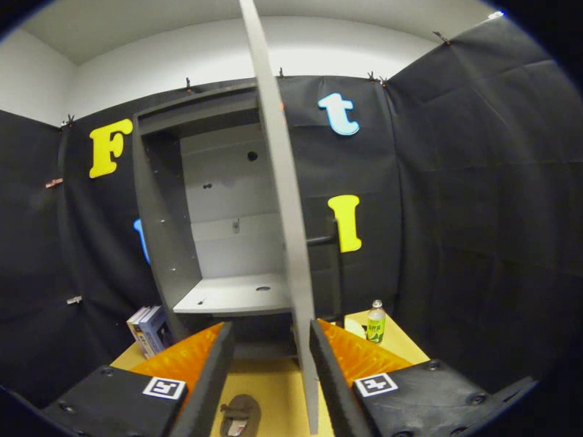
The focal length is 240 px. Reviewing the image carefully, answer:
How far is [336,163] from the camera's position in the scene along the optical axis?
109.9 centimetres

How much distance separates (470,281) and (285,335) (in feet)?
2.619

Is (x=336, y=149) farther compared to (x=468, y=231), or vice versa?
(x=336, y=149)

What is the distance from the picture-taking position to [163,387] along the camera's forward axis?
5.5 centimetres

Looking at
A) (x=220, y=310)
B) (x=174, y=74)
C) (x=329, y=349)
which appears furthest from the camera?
(x=174, y=74)

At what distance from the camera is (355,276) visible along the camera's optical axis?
111.7 cm

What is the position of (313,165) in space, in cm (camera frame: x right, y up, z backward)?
(10.4, 27.8, -108.2)

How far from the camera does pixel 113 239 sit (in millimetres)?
886

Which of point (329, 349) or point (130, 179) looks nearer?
point (329, 349)

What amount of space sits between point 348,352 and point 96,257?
1.222 metres

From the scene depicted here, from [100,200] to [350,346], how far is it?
122.3cm

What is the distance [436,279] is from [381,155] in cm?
75.8

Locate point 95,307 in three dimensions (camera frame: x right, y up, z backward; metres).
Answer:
(-0.982, -0.521, -0.824)

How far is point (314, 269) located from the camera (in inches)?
42.03

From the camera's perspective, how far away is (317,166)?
1084 millimetres

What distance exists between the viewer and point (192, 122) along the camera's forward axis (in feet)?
1.741

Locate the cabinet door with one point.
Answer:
(291, 241)

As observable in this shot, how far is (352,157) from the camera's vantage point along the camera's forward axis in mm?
1112
